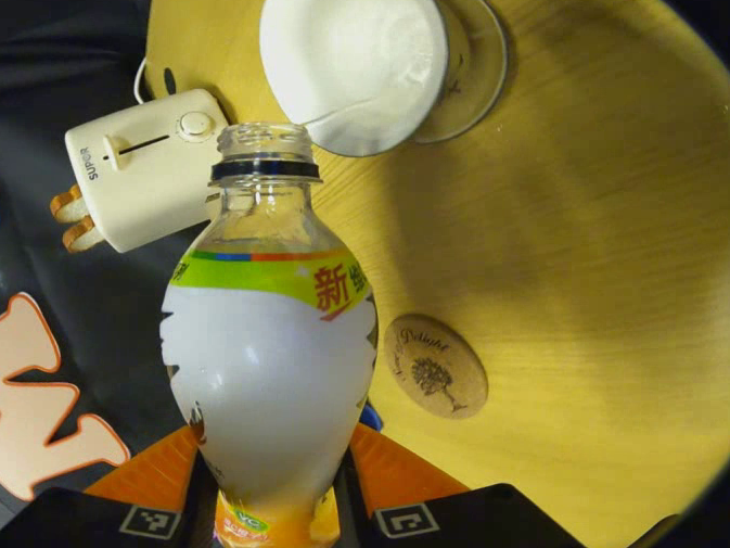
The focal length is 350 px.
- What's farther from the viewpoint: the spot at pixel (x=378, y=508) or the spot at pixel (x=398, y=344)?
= spot at pixel (x=398, y=344)
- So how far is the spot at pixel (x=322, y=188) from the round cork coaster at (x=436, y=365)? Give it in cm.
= 19.1
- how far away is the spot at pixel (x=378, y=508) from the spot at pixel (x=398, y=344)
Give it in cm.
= 22.9
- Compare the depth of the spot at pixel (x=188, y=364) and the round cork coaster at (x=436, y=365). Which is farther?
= round cork coaster at (x=436, y=365)
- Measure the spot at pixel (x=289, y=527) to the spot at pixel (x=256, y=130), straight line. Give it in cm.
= 16.4
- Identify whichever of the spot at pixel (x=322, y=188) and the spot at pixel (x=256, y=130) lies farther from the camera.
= spot at pixel (x=322, y=188)
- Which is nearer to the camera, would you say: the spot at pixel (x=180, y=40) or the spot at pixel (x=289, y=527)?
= spot at pixel (x=289, y=527)
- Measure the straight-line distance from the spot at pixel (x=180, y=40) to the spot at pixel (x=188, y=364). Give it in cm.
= 50.9
